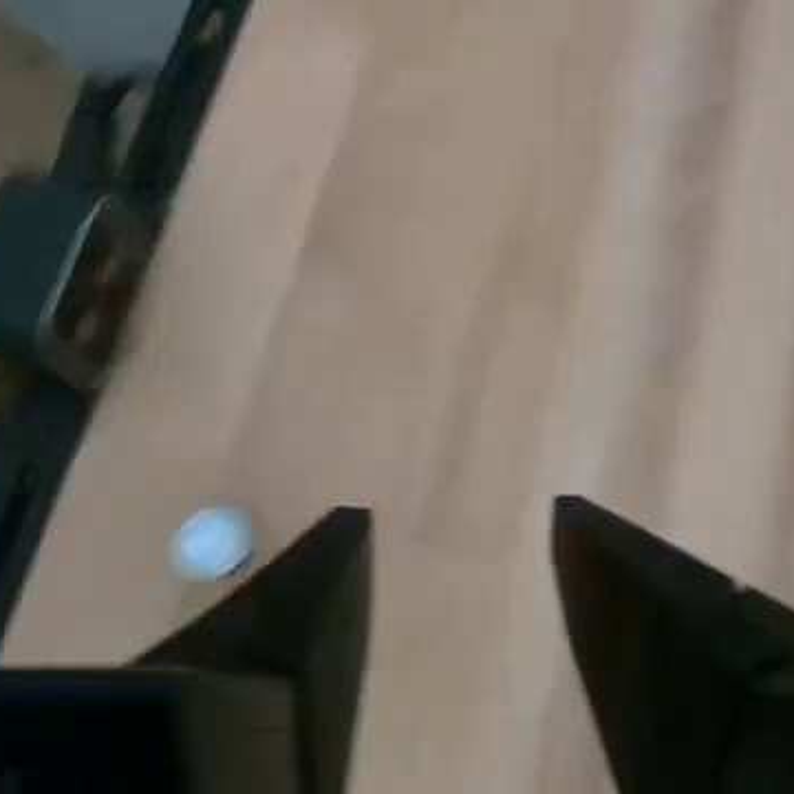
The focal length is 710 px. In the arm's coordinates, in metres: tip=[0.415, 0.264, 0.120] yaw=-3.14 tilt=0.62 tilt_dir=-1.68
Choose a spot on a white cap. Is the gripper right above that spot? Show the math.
White cap: at (212, 541)
Spot straight below the gripper: (401, 556)
Gap right in the image ~ -0.050 m
Gap up in the image ~ 0.001 m
Image right, in the arm's axes = (cos(yaw), sin(yaw)) = (cos(-3.14), sin(-3.14)) = (-1.000, -0.002)
Image up, in the arm's axes = (-sin(yaw), cos(yaw)) = (0.002, -1.000)
Move = gap right * image right + gap up * image up = -0.050 * (-1.000, -0.002) + 0.001 * (0.002, -1.000) = (0.050, -0.001) m
New position = tip + move = (0.415, 0.264) + (0.050, -0.001) = (0.465, 0.263) m
Length of the move = sqrt(0.050**2 + (-0.001)**2) = 0.050 m
Lined up (within 0.02 m)? 0.050 >= 0.02, so no
